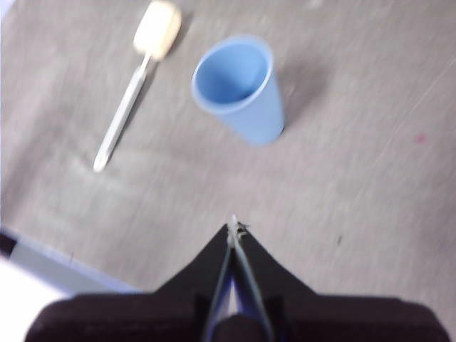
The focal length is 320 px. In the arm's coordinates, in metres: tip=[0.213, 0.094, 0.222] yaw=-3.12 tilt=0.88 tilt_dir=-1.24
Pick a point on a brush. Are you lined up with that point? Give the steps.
Brush: at (136, 85)
Going straight down, the gripper lands at: (306, 288)
Offset right in the picture ~ -0.230 m
Offset up in the picture ~ 0.299 m
Picture right, in the arm's axes = (cos(yaw), sin(yaw)) = (cos(-3.12), sin(-3.12)) = (-1.000, -0.022)
Picture up, in the arm's axes = (-sin(yaw), cos(yaw)) = (0.022, -1.000)
Move = offset right * picture right + offset up * picture up = -0.230 * (-1.000, -0.022) + 0.299 * (0.022, -1.000) = (0.237, -0.294) m
Goal = tip + move = (0.213, 0.094) + (0.237, -0.294) = (0.450, -0.200) m
Distance to move = sqrt(0.237**2 + (-0.294)**2) = 0.378 m
Lined up (within 0.02 m)? 0.378 >= 0.02, so no
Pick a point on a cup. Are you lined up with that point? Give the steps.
Cup: at (239, 88)
Going straight down, the gripper lands at: (306, 288)
Offset right in the picture ~ -0.051 m
Offset up in the picture ~ 0.218 m
Picture right, in the arm's axes = (cos(yaw), sin(yaw)) = (cos(-3.12), sin(-3.12)) = (-1.000, -0.022)
Picture up, in the arm's axes = (-sin(yaw), cos(yaw)) = (0.022, -1.000)
Move = offset right * picture right + offset up * picture up = -0.051 * (-1.000, -0.022) + 0.218 * (0.022, -1.000) = (0.056, -0.217) m
Goal = tip + move = (0.213, 0.094) + (0.056, -0.217) = (0.269, -0.123) m
Distance to move = sqrt(0.056**2 + (-0.217)**2) = 0.224 m
Lined up (within 0.02 m)? 0.224 >= 0.02, so no
